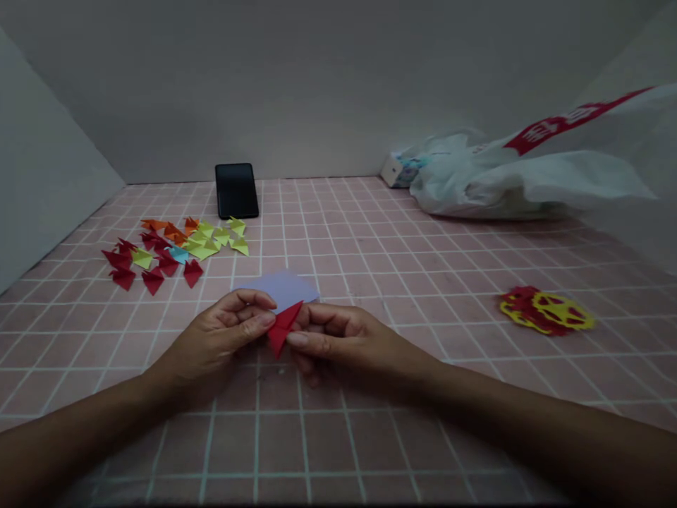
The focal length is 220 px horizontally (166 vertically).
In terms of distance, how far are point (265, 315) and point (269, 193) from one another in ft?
1.293

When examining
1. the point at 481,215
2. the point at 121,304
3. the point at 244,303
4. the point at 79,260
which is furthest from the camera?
the point at 481,215

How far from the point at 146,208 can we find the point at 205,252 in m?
0.228

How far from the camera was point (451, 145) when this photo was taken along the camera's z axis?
53.1 centimetres

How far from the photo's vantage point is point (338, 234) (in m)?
0.401

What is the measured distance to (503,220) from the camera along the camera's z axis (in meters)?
0.510

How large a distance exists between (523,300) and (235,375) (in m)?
0.369

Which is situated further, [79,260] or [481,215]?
[481,215]

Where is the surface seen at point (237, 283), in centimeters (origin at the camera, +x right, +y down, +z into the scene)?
(-14.0, 5.5, 28.4)

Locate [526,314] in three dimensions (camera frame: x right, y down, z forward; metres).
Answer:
(0.215, 0.097, 0.336)

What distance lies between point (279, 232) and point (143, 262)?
231 mm

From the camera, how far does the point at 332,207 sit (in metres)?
0.463

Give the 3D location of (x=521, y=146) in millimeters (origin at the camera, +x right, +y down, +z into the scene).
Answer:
(281, -229, 461)

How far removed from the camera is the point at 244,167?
0.431m

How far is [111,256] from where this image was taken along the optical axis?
0.254m

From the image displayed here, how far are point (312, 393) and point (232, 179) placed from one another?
0.464m

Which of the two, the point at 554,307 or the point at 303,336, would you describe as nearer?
the point at 303,336

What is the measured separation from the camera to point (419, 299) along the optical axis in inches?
12.79

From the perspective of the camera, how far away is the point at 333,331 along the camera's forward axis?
7.88 inches

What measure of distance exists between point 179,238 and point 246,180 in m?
0.208

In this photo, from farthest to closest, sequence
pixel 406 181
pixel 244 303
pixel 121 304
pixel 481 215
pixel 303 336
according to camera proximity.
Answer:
1. pixel 406 181
2. pixel 481 215
3. pixel 121 304
4. pixel 244 303
5. pixel 303 336

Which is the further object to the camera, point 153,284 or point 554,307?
point 554,307

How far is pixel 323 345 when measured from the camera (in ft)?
0.547
